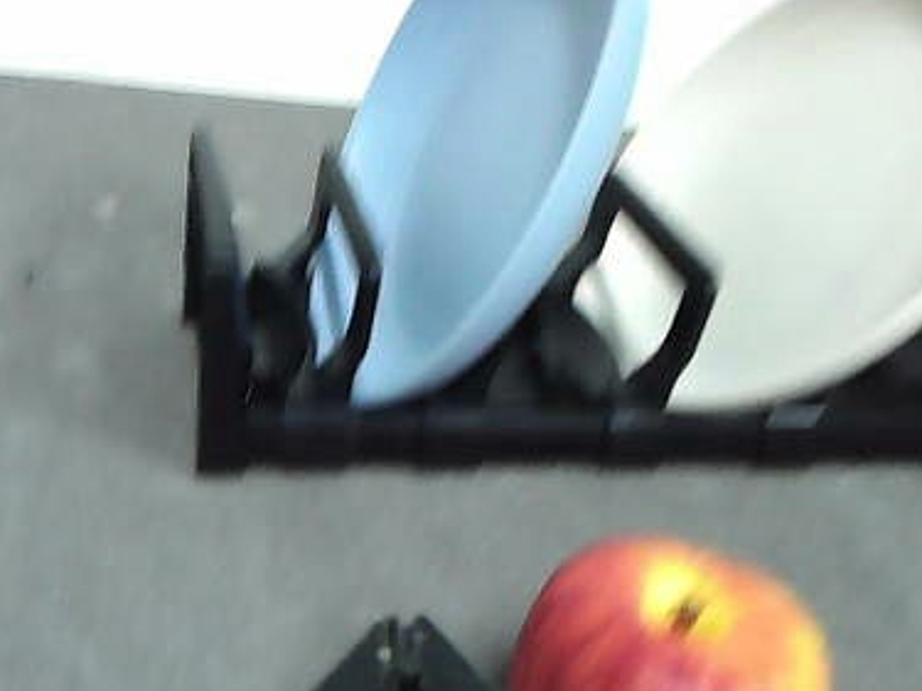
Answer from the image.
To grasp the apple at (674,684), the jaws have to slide right.
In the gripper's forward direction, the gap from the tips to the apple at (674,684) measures 0.09 meters.
